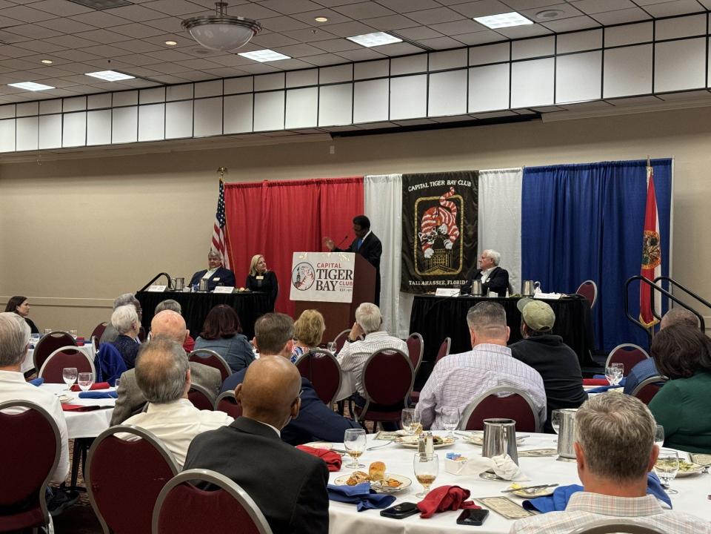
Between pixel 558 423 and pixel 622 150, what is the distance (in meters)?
7.90

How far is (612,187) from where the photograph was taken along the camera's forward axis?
1017 cm

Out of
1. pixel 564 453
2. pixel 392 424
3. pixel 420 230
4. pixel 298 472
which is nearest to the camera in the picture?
pixel 298 472

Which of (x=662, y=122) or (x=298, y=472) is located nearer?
(x=298, y=472)

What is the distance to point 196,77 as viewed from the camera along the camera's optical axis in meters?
12.7

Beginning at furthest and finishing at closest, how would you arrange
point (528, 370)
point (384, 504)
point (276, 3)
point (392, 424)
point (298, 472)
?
point (276, 3) > point (392, 424) > point (528, 370) > point (384, 504) > point (298, 472)

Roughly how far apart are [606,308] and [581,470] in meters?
8.71

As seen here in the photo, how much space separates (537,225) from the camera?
10648mm

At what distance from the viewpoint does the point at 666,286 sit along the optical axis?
9875mm

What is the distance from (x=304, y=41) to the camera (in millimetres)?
10375

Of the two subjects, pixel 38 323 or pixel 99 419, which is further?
pixel 38 323

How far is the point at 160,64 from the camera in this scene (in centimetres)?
1176

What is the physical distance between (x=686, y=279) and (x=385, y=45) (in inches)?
189

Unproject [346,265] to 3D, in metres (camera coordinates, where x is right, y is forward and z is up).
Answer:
(-0.12, 10.44, 0.02)

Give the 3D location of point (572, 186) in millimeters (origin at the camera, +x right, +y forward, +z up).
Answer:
(2790, 10461, 1035)

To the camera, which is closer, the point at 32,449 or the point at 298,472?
the point at 298,472

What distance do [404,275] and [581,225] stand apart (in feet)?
8.70

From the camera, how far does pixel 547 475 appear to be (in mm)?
2812

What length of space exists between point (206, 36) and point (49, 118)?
7.94m

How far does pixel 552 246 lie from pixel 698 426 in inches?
290

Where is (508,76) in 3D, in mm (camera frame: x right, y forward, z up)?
(1933, 10266, 2410)

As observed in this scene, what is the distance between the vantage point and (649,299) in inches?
378

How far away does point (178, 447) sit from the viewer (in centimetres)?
294
